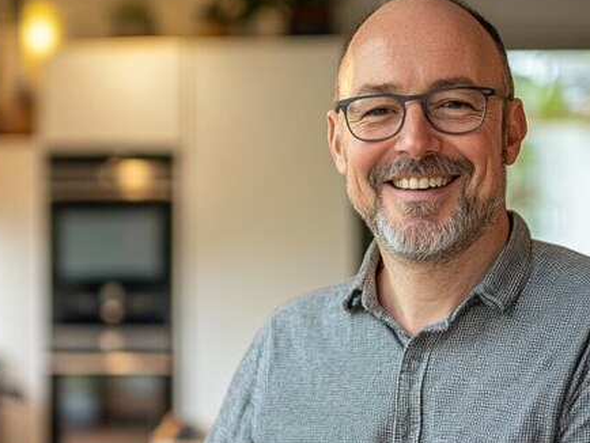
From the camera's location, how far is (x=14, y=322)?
5.26 m

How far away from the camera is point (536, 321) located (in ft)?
5.43

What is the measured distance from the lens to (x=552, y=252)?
174 centimetres

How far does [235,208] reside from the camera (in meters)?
5.18

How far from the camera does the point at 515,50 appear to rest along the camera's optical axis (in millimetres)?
5645

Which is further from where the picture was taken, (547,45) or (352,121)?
(547,45)

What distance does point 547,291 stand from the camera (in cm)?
168

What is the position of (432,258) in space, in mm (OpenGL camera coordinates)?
(161, -44, -1714)

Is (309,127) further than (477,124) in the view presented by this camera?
Yes

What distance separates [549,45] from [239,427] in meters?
4.04

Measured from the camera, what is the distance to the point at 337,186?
5143mm

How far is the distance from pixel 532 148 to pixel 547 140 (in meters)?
0.06

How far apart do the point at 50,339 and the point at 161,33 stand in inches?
48.4

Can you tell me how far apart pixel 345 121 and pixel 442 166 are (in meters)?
0.14

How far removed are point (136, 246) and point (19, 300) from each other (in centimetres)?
48

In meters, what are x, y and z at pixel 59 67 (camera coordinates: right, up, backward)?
(-0.84, 0.55, -5.18)

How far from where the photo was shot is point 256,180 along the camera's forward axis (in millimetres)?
5182

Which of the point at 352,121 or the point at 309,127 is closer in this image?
the point at 352,121

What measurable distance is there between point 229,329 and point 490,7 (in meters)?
1.56

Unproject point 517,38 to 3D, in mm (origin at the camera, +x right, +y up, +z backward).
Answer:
(836, 688, -5604)

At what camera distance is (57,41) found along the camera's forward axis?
17.7ft
